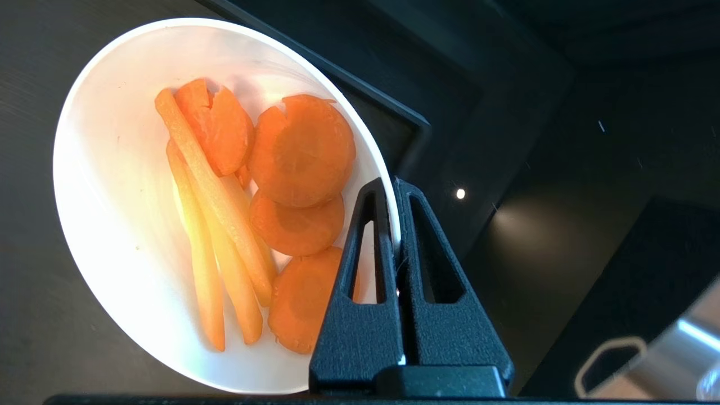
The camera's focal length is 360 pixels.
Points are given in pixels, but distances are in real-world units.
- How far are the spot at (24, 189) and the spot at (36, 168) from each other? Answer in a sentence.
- The distance of the spot at (24, 189) from the spot at (36, 168) is about 0.038 meters.
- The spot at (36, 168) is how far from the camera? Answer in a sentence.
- The distance from the camera to the spot at (36, 168) is 0.544 meters.
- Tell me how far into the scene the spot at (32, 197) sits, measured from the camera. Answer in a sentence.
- Seen from the camera, the spot at (32, 197) lies at a depth of 0.551 meters.
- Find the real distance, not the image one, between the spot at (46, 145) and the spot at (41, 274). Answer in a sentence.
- From the spot at (46, 145) to the spot at (41, 274) it is 0.213 meters.
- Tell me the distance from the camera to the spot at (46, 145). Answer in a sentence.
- The spot at (46, 145) appears at a camera distance of 0.536 meters.
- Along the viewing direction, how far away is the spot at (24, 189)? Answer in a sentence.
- The distance from the camera to the spot at (24, 189) is 0.547 meters.
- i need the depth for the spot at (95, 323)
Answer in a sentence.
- From the viewpoint of this photo, the spot at (95, 323) is 0.607 meters away.
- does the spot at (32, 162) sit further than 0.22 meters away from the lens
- Yes.
